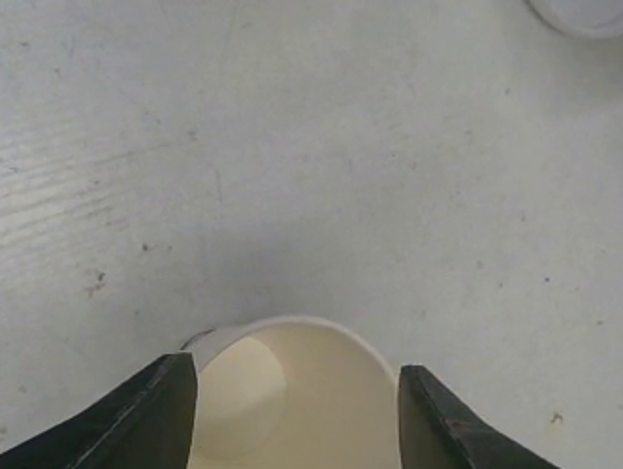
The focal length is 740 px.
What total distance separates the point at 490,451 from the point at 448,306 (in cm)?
30.1

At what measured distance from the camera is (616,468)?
0.426 metres

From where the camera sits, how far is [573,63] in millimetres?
423

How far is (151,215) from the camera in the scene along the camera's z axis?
342 mm

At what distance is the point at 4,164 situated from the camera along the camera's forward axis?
322mm

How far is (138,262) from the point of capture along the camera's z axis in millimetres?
339

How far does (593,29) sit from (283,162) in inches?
7.62

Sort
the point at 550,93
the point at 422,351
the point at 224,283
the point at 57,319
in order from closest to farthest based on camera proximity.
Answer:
the point at 57,319, the point at 224,283, the point at 422,351, the point at 550,93

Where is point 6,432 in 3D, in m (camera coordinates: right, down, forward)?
(-0.133, 0.086, 0.318)

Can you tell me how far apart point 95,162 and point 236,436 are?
5.61 inches

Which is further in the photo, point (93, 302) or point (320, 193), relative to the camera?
point (320, 193)

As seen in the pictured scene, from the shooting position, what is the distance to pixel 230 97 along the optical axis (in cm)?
35.7

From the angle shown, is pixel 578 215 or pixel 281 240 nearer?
pixel 281 240

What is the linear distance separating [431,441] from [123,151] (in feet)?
0.874

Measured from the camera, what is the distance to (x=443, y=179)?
39.3 cm

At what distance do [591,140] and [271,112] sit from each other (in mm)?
190

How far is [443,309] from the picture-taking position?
1.283 ft

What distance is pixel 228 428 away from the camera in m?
0.348

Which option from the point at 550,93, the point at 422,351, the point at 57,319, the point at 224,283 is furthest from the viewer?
the point at 550,93

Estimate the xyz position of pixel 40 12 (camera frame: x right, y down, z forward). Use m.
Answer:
(-0.118, -0.096, 0.330)

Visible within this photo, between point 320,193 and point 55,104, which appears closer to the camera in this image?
point 55,104

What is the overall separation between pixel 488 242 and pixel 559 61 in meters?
0.111

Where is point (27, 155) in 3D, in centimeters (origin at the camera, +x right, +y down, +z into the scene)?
(-12.3, -3.4, 32.5)
